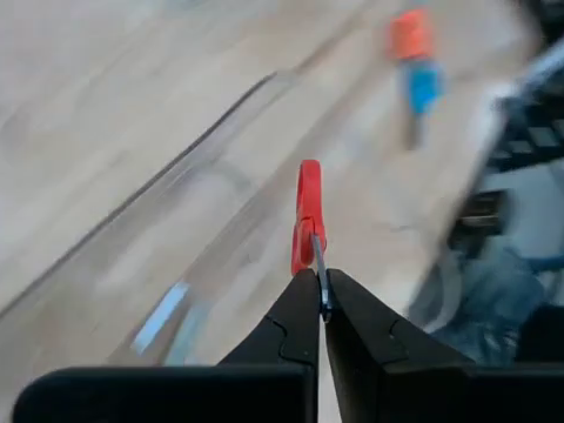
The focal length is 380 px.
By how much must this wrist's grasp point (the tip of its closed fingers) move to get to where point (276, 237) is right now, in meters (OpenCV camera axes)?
(-0.014, 0.000, 0.182)

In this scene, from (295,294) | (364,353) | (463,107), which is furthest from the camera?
(463,107)

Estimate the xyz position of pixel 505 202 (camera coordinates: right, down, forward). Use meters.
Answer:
(0.230, -0.009, 0.389)

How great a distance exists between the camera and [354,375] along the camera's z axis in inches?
2.78

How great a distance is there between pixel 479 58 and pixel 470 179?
178mm

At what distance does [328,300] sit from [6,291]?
0.191 metres

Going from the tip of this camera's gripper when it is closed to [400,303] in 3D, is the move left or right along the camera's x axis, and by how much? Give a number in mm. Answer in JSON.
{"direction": "right", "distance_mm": 102}

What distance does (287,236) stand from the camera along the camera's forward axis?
0.297m

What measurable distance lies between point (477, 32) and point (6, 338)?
601mm

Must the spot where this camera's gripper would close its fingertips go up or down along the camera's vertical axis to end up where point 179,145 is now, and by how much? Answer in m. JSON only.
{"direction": "up", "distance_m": 0.065}

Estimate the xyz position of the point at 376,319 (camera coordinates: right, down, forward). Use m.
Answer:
(0.018, 0.021, 0.073)

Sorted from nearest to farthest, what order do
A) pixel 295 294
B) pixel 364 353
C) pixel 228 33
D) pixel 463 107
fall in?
pixel 364 353 → pixel 295 294 → pixel 228 33 → pixel 463 107

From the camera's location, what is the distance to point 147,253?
0.776ft

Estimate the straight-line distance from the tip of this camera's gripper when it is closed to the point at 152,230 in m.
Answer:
0.160

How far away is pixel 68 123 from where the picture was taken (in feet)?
0.729

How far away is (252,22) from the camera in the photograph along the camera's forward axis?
30.6cm

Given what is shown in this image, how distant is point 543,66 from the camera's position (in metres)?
0.582

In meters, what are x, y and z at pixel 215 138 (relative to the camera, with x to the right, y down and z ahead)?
(-0.048, -0.053, 0.274)

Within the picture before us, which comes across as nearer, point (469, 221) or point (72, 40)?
point (72, 40)

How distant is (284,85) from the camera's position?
31.7cm

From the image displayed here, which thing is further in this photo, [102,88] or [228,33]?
[228,33]

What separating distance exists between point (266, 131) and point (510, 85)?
1.439ft

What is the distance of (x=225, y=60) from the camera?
0.943 feet

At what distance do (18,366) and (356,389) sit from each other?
200 mm

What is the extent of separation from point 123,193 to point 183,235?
0.150ft

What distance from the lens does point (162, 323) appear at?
0.775 feet

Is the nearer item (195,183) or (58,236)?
(58,236)
